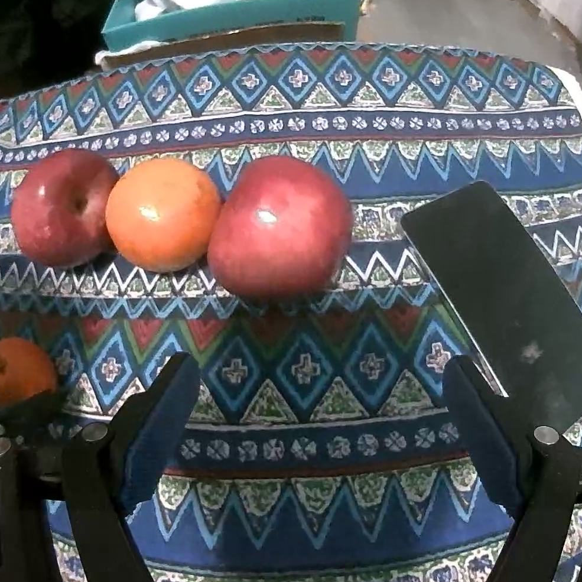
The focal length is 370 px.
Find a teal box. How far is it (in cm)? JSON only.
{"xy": [340, 3], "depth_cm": 38.5}
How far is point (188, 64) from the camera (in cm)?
24.8
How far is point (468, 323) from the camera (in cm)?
18.1
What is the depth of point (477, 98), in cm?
25.2
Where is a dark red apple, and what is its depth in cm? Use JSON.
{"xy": [281, 237], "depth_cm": 14.5}
